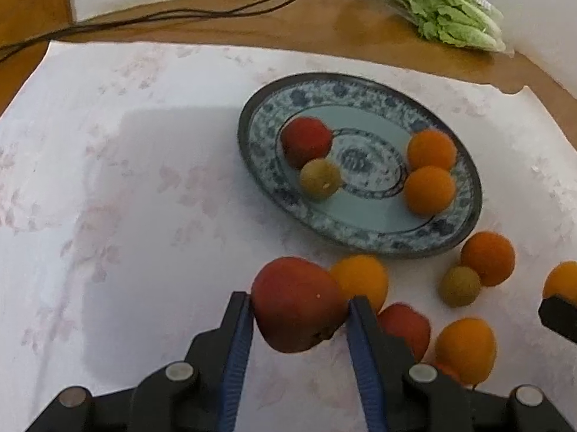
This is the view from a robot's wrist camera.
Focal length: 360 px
Which way the blue patterned plate @ [453, 221] moves to reach the red apple, left or right in the image: left.
toward the red apple, the camera-relative depth direction for the blue patterned plate @ [453, 221]: closer
Toward the blue patterned plate @ [453, 221], the red apple must move in the image in this vertical direction: up.
